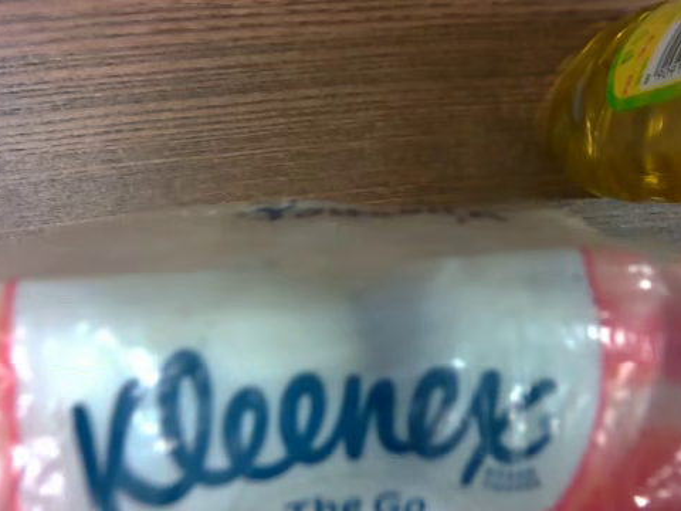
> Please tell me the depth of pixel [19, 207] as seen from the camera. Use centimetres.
Around 14.2 cm
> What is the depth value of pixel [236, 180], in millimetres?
Around 143 mm
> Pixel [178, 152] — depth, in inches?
Around 5.6 in
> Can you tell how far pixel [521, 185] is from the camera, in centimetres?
Around 14.5 cm
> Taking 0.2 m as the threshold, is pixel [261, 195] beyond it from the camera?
No
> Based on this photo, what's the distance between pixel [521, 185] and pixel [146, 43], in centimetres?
Around 12.1 cm
